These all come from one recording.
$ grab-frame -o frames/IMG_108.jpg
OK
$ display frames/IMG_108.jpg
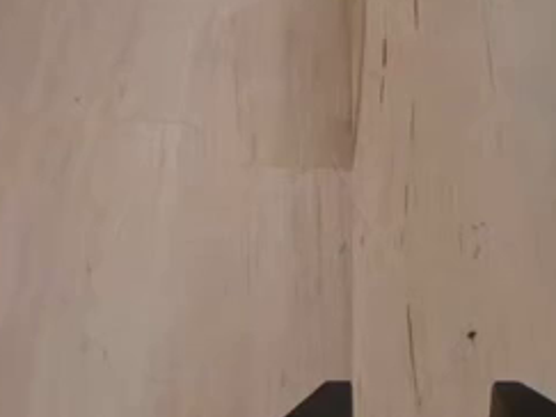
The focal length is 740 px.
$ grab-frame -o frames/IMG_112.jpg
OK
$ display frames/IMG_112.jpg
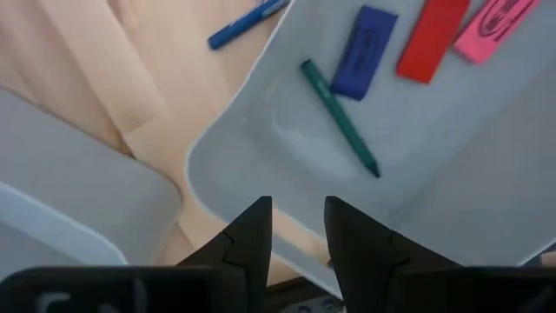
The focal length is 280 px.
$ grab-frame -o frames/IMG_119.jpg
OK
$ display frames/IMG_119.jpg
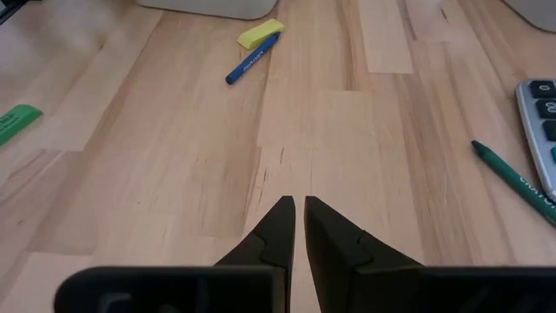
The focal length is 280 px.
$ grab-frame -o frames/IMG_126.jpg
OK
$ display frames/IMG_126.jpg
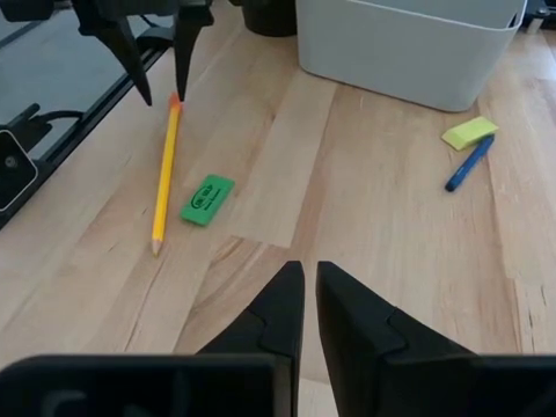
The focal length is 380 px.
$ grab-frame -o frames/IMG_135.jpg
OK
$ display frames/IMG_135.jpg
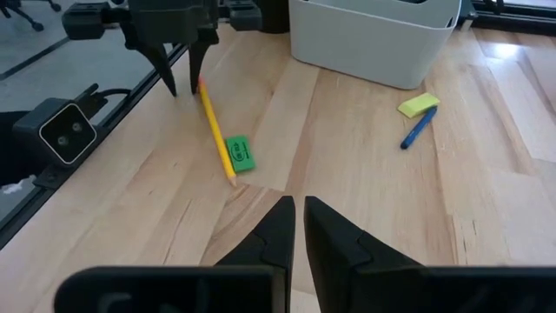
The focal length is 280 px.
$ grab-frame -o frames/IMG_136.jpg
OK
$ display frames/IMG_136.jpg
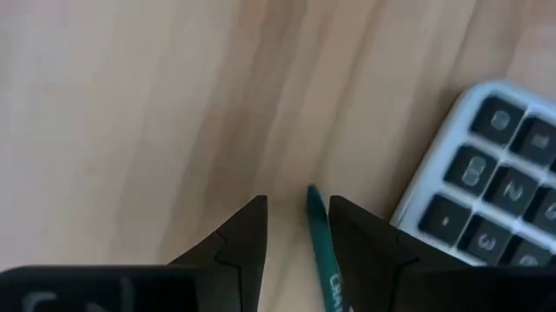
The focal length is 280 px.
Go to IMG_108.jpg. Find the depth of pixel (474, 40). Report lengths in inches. 9.2 inches
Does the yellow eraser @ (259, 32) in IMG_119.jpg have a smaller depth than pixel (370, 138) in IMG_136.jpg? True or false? false
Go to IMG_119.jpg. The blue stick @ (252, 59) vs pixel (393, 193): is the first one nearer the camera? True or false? false
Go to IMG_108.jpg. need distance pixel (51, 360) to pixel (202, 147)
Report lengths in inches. 2.7 inches
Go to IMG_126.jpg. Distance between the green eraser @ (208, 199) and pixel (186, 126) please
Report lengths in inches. 3.9 inches
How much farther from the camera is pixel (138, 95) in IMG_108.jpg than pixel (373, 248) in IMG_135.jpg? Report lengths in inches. 5.9 inches
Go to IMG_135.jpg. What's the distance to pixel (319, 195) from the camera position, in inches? 9.8 inches
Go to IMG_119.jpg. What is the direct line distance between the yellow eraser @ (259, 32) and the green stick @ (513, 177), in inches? 10.0 inches
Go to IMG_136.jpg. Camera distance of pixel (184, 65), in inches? 4.2 inches
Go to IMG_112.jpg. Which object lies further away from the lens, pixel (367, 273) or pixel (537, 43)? pixel (537, 43)
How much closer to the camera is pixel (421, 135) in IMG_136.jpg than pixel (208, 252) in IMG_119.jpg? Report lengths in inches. 2.1 inches
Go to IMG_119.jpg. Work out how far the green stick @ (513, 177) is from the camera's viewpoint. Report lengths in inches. 7.4 inches
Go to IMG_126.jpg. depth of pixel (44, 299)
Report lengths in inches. 8.8 inches
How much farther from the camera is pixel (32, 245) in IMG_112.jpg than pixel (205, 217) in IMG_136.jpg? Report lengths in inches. 5.6 inches
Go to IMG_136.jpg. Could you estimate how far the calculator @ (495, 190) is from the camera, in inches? 4.2 inches
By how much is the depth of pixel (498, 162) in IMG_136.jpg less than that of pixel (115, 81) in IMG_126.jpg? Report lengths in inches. 10.8 inches
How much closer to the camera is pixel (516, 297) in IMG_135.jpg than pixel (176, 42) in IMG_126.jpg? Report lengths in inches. 10.0 inches
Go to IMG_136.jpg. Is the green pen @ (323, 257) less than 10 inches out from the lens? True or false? true
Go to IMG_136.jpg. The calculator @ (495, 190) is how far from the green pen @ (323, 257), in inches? 2.8 inches
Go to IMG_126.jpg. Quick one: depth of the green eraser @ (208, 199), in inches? 10.7 inches
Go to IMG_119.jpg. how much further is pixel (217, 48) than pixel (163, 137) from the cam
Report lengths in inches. 2.5 inches
